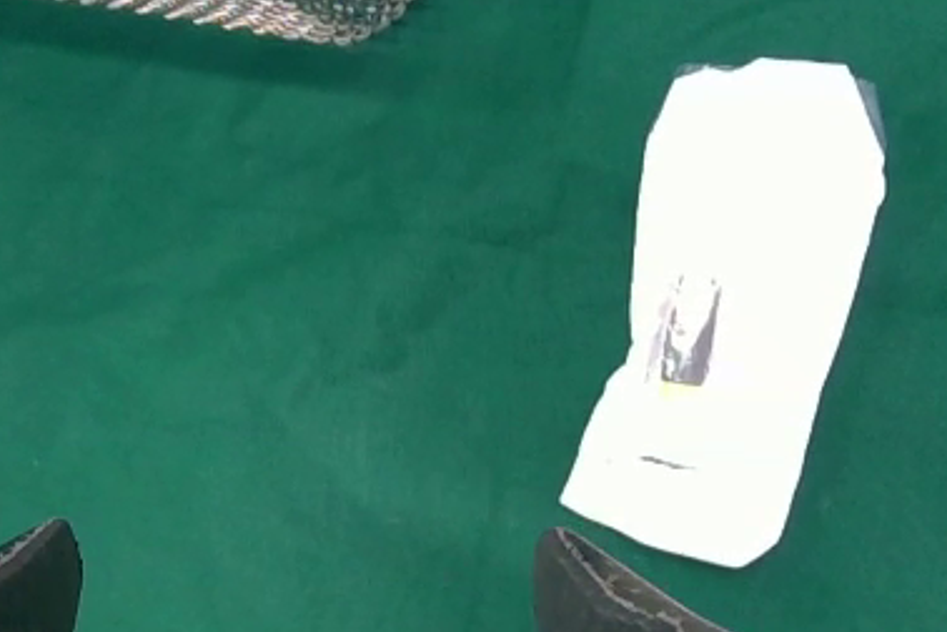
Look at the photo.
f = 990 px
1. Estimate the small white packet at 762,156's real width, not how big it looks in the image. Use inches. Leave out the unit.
1.9
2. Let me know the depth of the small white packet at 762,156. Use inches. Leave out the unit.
8.7
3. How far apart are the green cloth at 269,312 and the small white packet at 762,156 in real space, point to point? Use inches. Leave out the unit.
5.4
